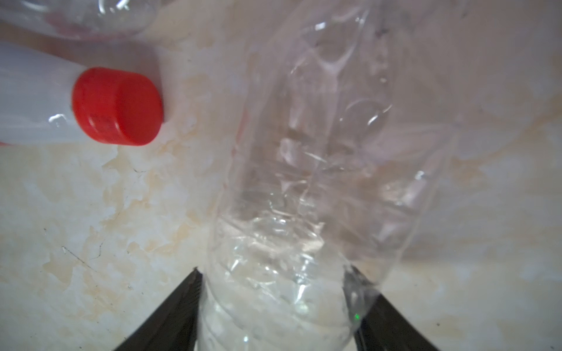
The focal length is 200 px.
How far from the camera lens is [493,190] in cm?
7.9

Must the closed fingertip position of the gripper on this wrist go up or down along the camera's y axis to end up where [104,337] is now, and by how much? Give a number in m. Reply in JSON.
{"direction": "down", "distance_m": 0.113}

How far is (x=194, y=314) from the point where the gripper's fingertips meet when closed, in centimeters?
3.5

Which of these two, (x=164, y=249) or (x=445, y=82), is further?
(x=164, y=249)

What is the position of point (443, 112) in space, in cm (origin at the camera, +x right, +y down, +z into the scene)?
(6.5, -1.9, 7.5)

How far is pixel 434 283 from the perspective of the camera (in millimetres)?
97

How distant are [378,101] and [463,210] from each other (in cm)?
5.8

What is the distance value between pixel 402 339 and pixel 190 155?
11.0cm

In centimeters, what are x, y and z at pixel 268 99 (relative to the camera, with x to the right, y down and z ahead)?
(-0.2, -2.8, 8.8)

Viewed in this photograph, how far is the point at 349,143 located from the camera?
0.09 meters

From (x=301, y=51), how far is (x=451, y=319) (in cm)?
14.4

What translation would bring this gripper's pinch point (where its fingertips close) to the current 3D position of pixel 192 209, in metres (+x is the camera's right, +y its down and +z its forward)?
(-0.048, -0.026, 0.025)

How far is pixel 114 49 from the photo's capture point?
0.323ft

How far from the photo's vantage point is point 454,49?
68 millimetres

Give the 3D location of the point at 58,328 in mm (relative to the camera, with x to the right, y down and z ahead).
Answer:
(-241, 171, 221)

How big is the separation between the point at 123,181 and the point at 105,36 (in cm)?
7.6

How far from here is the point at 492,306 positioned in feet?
0.31

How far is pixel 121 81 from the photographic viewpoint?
0.259ft

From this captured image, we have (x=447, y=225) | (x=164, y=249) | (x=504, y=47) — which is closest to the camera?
(x=504, y=47)

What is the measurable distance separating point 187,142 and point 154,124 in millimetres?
17

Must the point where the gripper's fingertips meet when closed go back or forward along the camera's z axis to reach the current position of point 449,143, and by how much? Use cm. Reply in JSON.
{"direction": "back", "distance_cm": 1.7}

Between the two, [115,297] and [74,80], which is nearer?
[74,80]

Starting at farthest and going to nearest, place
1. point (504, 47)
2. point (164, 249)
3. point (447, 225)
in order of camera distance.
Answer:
point (164, 249) > point (447, 225) > point (504, 47)

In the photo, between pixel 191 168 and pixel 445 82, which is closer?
pixel 445 82

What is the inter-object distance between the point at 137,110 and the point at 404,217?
0.415 ft

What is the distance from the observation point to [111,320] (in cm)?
18.7

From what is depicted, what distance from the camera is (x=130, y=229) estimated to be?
0.14 metres
